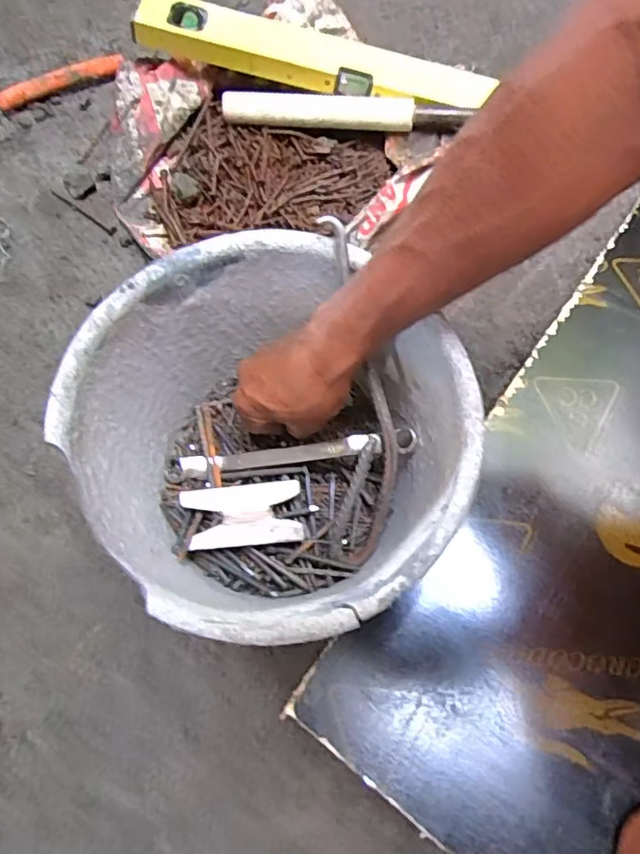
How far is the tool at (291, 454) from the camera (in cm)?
49.3
